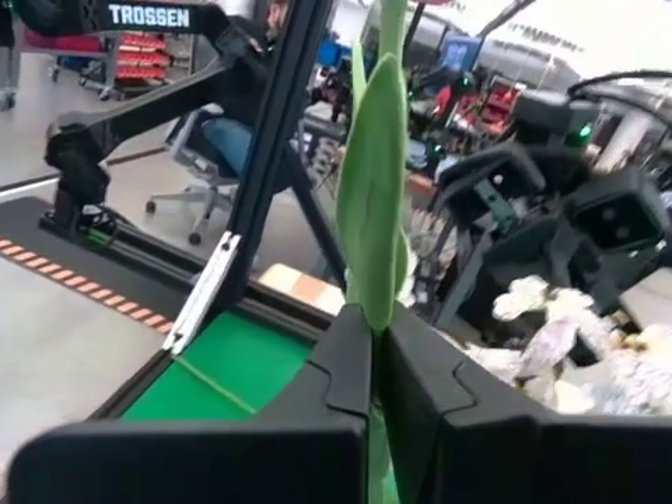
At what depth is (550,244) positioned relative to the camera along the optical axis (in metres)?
0.298

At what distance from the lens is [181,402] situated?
420mm

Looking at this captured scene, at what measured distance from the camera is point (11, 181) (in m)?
2.261

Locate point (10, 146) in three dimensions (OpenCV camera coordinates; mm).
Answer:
(-1949, -633, 2611)

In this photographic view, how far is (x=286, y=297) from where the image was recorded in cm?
60.3

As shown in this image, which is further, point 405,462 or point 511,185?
point 511,185

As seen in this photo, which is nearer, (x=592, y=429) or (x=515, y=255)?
(x=592, y=429)

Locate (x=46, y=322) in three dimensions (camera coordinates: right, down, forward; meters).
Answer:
(-1.000, 0.244, 1.519)

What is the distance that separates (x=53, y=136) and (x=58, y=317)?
1278 millimetres

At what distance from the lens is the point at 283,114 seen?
48.9 centimetres

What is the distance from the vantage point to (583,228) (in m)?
0.309

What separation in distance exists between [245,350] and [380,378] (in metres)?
0.442

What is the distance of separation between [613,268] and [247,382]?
0.344m

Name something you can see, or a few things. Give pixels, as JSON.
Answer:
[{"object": "green stem", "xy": [371, 196]}]

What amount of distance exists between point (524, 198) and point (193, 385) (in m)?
0.342

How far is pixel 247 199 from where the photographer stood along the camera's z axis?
20.75 inches

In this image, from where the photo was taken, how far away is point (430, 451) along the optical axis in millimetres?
64
